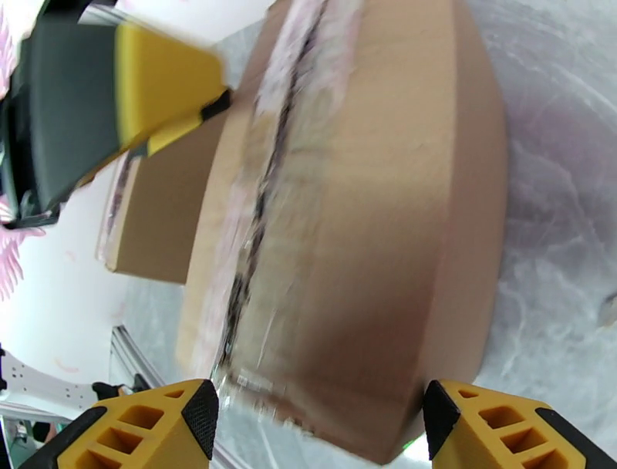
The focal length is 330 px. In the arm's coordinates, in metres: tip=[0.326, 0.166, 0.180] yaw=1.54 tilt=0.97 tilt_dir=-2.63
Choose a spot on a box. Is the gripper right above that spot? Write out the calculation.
Box: pixel (342, 282)
Going straight down, the gripper lands at: (339, 394)
Offset right in the image ≈ 0.002 m
Offset up in the image ≈ 0.037 m
Image right, in the arm's axes = (cos(yaw), sin(yaw)) = (cos(1.54), sin(1.54)) = (0.031, 1.000)
Image up, in the arm's axes = (-sin(yaw), cos(yaw)) = (-1.000, 0.031)
Move = offset right · image right + offset up · image up = 0.002 · (0.031, 1.000) + 0.037 · (-1.000, 0.031) = (-0.037, 0.003) m
New position = tip + move = (0.326, 0.166) + (-0.037, 0.003) = (0.289, 0.169) m
Distance to move = √((-0.037)² + 0.003²) = 0.037 m
Lined up (within 0.02 m)? 0.037 ≥ 0.02, so no
